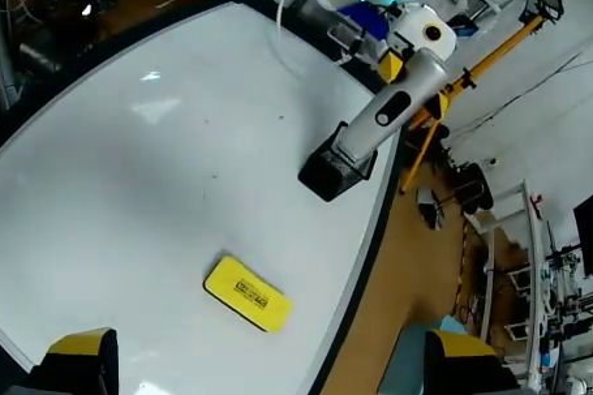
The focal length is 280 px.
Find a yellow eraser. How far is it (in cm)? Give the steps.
Pixel: (231, 282)
Edges: (237, 312), (261, 279)
Size in the image = sqrt((261 - 237)^2 + (312 - 279)^2) = 41 px
Real size: about 5.1 cm
Distance from the camera = focal length * real size / size in the image = 280 * 5.1 / 41 = 34.8 cm
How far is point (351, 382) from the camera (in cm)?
118.3
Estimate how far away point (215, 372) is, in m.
0.30
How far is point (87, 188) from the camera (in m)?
0.31
